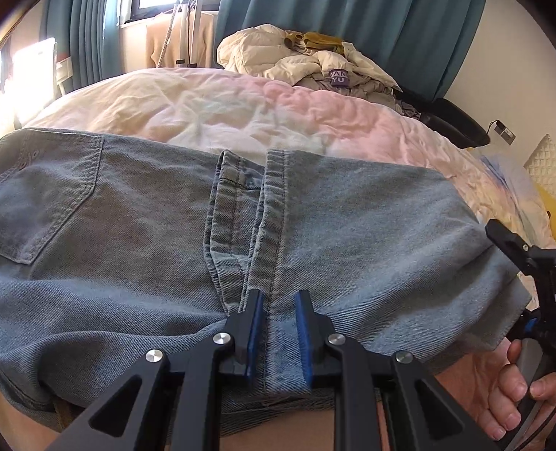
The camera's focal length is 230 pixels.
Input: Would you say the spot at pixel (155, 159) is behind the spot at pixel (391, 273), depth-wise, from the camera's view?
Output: Yep
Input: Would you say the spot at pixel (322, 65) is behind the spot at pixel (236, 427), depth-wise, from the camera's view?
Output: Yep
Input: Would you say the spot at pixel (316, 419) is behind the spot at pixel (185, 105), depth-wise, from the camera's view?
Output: Nope
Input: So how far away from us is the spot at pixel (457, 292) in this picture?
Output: The depth is 128 mm.
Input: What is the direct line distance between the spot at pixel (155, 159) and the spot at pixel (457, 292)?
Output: The distance is about 275 mm.
